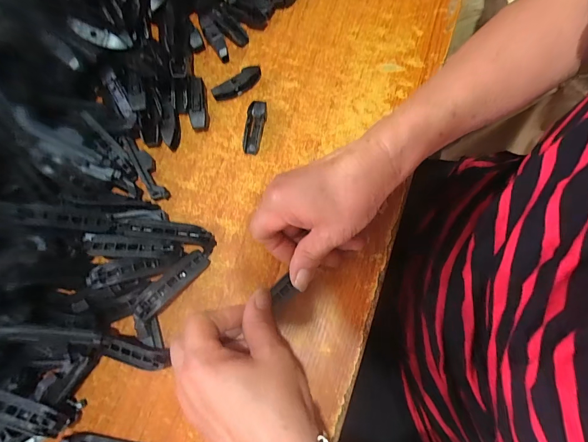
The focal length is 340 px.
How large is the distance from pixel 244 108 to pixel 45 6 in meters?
0.189

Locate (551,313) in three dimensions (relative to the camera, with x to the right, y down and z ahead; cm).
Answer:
(14.5, 5.2, 19.3)

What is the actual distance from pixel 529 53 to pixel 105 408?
0.422m

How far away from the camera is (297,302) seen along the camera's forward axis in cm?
29.2

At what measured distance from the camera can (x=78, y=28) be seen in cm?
30.5

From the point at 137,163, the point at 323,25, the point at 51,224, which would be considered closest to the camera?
the point at 51,224

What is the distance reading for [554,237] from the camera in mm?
207

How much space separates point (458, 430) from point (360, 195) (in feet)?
0.737

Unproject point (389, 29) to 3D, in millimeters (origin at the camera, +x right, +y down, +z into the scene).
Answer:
(102, -203, 364)

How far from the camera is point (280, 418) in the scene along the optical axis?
0.637 ft

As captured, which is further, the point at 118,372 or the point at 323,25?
the point at 323,25

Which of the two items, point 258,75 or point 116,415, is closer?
point 116,415

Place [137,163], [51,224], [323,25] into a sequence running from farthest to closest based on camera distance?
[323,25] > [137,163] > [51,224]

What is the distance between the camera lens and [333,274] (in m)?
0.300

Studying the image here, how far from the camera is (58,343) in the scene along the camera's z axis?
24.8cm

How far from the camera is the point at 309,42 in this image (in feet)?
1.174

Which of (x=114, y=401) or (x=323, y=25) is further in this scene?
(x=323, y=25)

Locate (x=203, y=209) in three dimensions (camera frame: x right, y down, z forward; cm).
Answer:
(-8.4, -1.1, 31.6)

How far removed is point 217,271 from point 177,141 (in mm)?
131

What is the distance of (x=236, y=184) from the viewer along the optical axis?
321 millimetres

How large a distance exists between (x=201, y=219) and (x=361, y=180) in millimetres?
157

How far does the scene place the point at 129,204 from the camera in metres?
0.296

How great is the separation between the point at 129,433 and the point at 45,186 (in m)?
0.211
